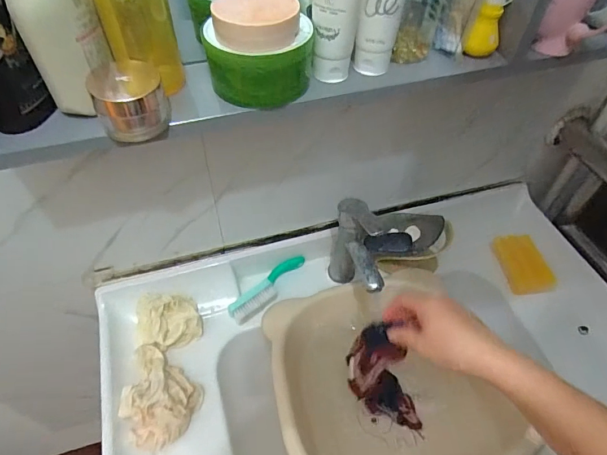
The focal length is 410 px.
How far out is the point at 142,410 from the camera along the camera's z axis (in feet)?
1.71

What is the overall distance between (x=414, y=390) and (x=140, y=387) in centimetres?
40.6

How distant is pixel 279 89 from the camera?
1.313 feet

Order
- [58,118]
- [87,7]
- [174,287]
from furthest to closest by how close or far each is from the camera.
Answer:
[174,287]
[58,118]
[87,7]

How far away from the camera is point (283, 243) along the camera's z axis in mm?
725

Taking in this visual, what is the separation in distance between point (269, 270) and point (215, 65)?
1.343 ft

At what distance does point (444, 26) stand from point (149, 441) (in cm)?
61.8

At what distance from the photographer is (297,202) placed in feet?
2.23

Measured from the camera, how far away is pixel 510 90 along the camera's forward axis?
62.0 cm

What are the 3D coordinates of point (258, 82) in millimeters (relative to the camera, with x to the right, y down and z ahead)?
(-43, -138, 389)

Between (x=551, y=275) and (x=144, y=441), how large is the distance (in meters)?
0.69

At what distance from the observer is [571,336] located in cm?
66.5

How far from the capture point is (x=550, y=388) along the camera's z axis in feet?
1.16

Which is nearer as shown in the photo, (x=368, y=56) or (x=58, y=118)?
(x=58, y=118)

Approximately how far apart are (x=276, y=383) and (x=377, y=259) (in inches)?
11.16

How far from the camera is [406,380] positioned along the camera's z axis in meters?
0.65

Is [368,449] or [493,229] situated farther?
[493,229]

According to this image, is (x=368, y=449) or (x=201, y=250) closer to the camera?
(x=368, y=449)

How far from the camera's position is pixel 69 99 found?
1.167ft

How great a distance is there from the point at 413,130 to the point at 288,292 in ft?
1.12

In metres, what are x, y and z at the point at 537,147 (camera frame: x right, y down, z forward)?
(0.428, -0.147, 0.753)

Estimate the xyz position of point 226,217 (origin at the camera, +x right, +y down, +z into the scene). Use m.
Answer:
(-0.121, -0.016, 0.640)

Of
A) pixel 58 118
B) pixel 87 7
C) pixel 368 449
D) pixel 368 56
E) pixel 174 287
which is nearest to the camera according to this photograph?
pixel 87 7
